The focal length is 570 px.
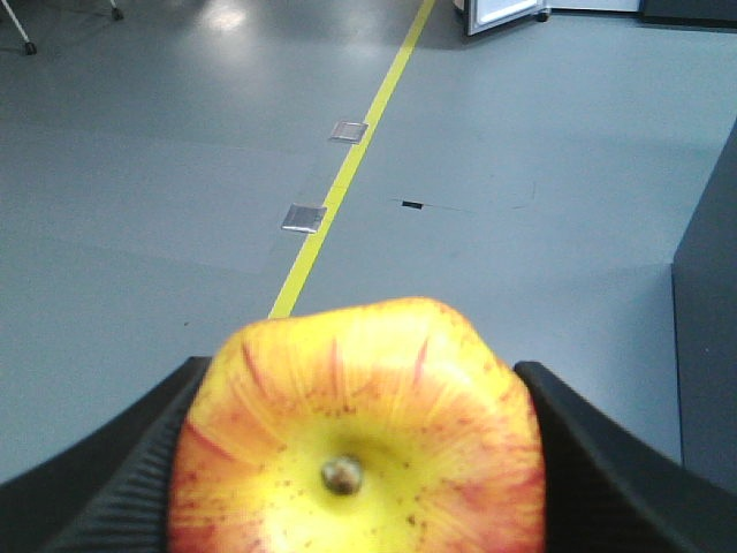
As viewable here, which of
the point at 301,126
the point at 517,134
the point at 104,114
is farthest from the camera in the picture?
the point at 104,114

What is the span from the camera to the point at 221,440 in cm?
9.7

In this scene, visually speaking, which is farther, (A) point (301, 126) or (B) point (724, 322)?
(A) point (301, 126)

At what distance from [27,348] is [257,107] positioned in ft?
3.818

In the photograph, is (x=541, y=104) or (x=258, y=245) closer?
(x=258, y=245)

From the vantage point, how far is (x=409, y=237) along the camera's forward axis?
1.657m

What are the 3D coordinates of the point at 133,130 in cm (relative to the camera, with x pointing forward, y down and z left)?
(217.3, -48.1, 88.7)

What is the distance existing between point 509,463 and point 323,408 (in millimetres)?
32

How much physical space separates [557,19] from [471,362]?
265.1cm

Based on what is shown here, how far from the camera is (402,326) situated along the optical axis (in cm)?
10.0

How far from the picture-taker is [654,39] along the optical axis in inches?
88.14

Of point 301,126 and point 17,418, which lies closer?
point 17,418

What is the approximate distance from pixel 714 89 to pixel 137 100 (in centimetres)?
215.9

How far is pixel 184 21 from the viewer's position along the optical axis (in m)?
2.770

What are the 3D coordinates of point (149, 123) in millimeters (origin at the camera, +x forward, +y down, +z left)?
(2199, -514, 836)

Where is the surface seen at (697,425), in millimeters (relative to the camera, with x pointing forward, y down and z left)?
(1116, 329, -644)

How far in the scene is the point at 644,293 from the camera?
1.447m

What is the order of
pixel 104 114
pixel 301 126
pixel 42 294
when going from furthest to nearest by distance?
pixel 104 114, pixel 301 126, pixel 42 294

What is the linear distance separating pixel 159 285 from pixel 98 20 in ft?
6.269

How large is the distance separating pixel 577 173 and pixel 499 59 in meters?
0.723

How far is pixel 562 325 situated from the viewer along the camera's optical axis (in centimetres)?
140.6

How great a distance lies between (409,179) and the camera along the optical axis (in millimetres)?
1834

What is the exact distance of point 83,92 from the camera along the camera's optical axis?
239.8cm
